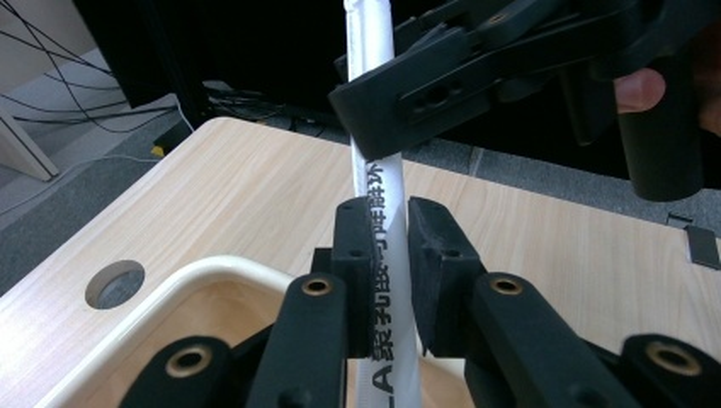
The white paper sleeve @ (380, 181) is how far from the camera (centimeters)? 10cm
I want the one farther from the camera, point (218, 308) or point (509, 311). point (218, 308)
Point (211, 249) is how far from the camera (centimeters)? 36cm
